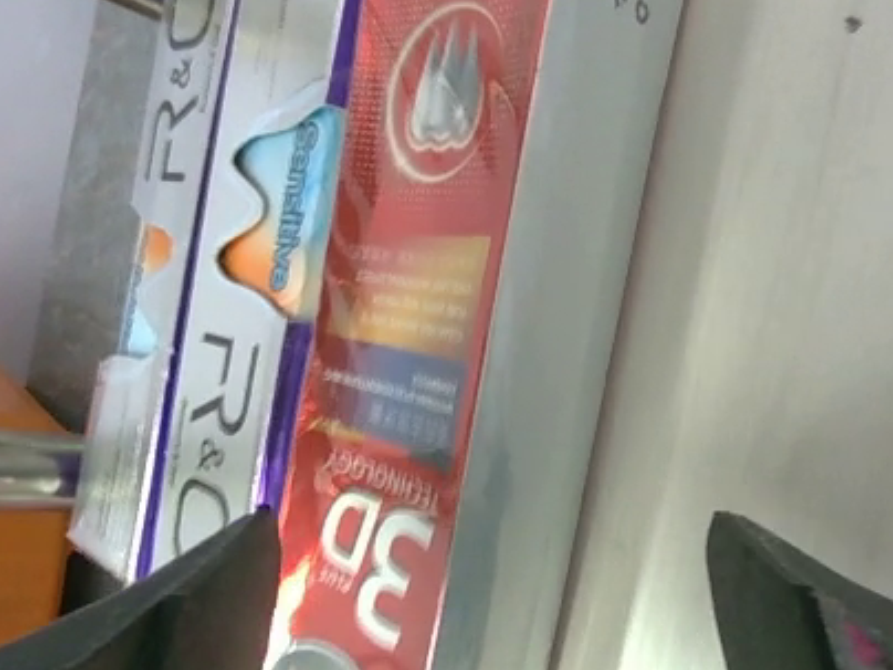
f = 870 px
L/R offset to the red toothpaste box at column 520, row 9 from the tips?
Right: 5 mm.
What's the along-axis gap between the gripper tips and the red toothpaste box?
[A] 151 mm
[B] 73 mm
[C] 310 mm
[B] 73 mm
